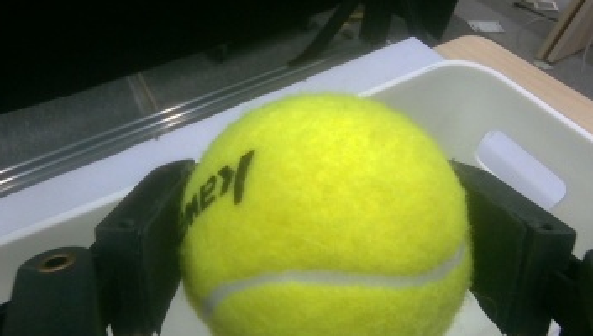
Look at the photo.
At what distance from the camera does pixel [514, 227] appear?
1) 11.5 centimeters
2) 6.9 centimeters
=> 2
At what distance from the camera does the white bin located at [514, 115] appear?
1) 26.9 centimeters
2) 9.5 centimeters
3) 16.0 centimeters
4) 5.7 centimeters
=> 3
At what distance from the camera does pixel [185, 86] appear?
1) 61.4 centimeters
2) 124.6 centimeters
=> 2
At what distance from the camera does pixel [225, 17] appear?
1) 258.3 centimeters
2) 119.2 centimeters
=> 2
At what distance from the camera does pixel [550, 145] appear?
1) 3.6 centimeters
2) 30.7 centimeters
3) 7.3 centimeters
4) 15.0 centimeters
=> 4
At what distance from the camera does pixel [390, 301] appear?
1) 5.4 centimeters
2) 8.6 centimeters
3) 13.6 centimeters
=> 1
